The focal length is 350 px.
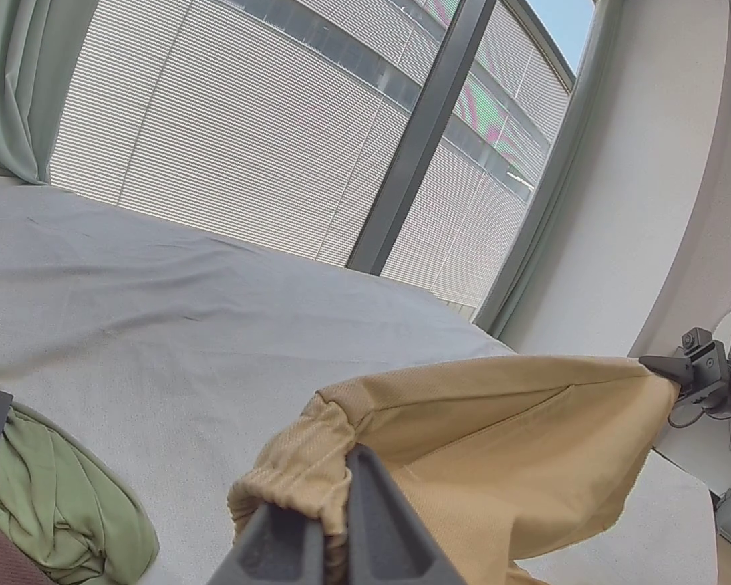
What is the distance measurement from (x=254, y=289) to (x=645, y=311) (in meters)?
1.992

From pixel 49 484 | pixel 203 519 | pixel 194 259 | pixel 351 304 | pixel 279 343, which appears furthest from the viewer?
pixel 351 304

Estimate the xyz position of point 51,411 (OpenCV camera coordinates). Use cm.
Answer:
(-27.9, 11.5, 23.1)

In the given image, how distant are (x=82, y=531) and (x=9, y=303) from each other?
1.040ft

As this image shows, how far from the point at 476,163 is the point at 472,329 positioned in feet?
2.853

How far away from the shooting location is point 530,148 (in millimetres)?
1895

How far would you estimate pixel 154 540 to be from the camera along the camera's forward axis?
193 mm

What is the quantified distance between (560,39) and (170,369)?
2605mm

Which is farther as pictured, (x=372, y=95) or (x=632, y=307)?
(x=632, y=307)

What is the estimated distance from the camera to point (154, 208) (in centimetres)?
98.5

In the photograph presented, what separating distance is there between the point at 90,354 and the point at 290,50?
1168 millimetres

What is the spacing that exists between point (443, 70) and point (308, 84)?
0.664 metres

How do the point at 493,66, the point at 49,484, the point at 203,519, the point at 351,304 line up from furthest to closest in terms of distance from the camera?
the point at 493,66, the point at 351,304, the point at 203,519, the point at 49,484

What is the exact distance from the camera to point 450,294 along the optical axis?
1978mm

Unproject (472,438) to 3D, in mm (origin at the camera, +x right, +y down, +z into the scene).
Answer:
(40, 54, 123)

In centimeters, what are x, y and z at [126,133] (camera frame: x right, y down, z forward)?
(-71.8, -47.8, 83.3)

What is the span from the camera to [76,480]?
0.175 m

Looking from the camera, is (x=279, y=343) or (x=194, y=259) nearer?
(x=279, y=343)

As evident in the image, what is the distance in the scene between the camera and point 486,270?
207.9 centimetres

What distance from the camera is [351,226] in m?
1.527

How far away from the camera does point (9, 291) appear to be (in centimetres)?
30.4

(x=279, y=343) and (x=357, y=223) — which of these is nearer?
(x=279, y=343)

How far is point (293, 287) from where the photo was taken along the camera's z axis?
88.7 cm
